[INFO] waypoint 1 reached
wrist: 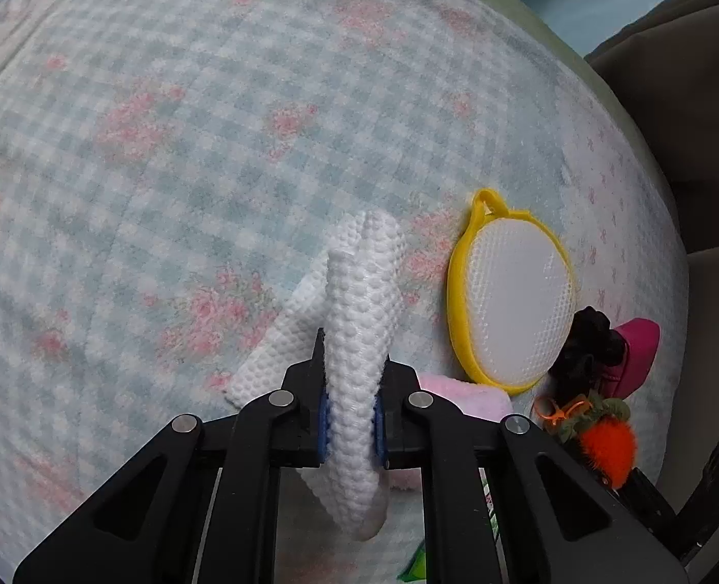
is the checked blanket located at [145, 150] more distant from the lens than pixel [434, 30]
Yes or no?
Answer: no
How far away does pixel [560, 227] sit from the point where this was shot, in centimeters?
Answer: 19.8 cm
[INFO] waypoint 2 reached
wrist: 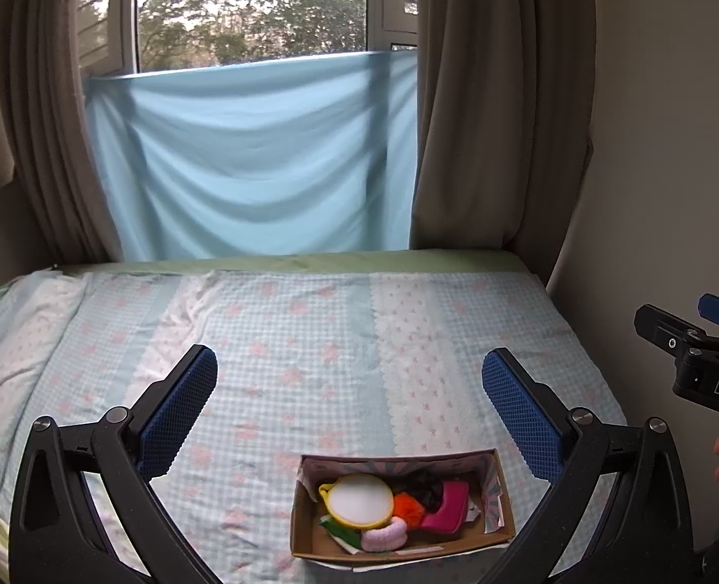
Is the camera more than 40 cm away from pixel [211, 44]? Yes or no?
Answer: yes
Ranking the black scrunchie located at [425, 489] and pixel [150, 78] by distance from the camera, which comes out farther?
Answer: pixel [150, 78]
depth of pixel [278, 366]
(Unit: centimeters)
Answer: 66.2 cm
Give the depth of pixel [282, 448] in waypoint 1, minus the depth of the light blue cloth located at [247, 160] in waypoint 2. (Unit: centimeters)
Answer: -88.6 cm
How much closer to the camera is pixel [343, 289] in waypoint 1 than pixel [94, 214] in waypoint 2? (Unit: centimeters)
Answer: 71.0 cm
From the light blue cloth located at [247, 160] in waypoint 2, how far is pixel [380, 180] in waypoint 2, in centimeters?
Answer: 46.6 cm
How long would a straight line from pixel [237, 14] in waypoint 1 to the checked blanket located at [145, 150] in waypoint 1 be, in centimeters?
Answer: 10.2 cm
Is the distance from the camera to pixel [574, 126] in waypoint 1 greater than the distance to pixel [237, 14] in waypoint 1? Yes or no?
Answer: yes
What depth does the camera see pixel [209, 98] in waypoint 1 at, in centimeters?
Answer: 11.8 cm
